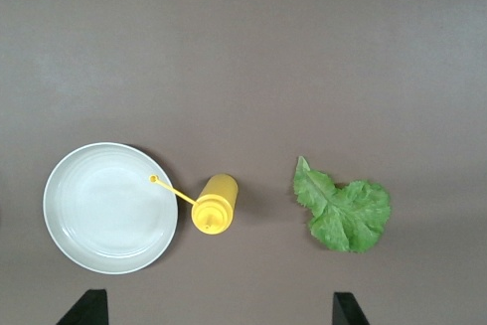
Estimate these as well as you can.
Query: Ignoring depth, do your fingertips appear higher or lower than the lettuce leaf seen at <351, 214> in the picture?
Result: lower
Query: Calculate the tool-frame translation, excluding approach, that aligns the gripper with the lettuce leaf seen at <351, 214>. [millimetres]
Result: right 165 millimetres; down 64 millimetres
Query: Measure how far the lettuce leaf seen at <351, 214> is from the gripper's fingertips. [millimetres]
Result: 433 millimetres
